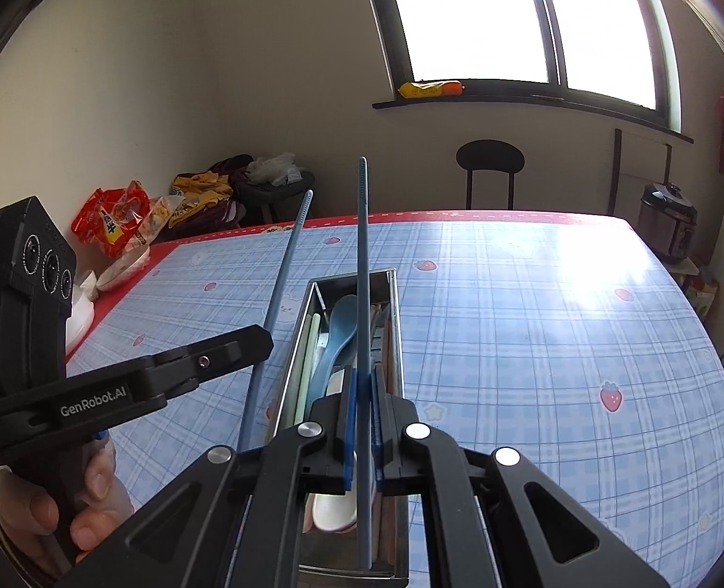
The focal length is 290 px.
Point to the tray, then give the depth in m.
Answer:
(395,309), 0.257 m

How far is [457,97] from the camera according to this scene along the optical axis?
2.900ft

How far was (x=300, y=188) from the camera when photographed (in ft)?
3.58

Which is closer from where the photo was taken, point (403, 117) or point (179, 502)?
point (179, 502)

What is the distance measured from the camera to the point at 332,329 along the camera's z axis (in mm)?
296

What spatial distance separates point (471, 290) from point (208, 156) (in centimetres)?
131.9

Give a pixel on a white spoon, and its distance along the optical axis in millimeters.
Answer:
(332, 510), 140 millimeters

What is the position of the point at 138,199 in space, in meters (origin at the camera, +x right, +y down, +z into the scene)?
(-0.698, -0.300, 0.683)

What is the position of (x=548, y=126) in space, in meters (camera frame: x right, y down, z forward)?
(0.739, -0.668, 0.843)

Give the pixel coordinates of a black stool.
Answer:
[489,160]

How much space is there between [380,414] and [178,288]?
53.5cm

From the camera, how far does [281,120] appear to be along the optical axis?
111.0cm

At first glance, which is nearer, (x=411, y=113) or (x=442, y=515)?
(x=442, y=515)

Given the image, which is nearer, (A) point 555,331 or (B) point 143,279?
(A) point 555,331

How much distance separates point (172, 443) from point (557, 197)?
1.42 m

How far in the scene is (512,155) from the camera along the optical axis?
2.651ft

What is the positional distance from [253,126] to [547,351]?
4.662ft

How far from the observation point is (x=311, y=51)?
35.13 inches

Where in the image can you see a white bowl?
[124,267]

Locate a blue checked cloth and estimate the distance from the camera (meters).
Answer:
[529,325], 0.259 meters

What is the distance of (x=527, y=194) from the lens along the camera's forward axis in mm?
1045

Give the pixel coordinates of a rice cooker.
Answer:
[668,224]

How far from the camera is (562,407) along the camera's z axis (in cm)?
18.2
